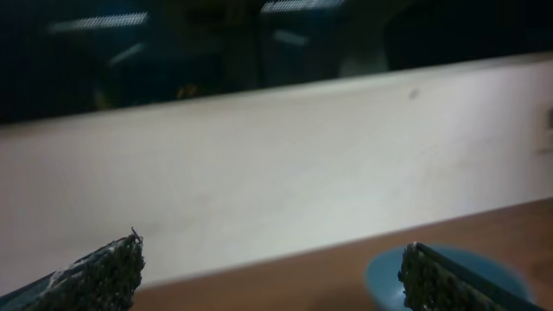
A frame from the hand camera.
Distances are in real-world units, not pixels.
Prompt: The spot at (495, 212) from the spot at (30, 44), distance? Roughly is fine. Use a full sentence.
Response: Measured in 3D, the distance from the spot at (495, 212) to the spot at (30, 44) is 113 centimetres.

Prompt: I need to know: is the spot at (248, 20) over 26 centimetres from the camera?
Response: yes

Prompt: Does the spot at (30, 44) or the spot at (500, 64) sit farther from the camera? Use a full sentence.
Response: Measured from the camera, the farther of the spot at (30, 44) and the spot at (500, 64) is the spot at (500, 64).

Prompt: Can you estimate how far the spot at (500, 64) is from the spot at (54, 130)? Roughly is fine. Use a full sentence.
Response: The straight-line distance between the spot at (54, 130) and the spot at (500, 64) is 105 centimetres.

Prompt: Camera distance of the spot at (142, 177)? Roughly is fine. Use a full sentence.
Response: The depth of the spot at (142, 177) is 60 centimetres.

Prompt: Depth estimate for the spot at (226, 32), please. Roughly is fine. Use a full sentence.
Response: In this image, the depth of the spot at (226, 32) is roughly 60 centimetres.

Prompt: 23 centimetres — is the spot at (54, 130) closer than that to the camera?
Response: no

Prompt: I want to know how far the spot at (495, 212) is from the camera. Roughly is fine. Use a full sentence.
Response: The spot at (495, 212) is at a depth of 73 centimetres.

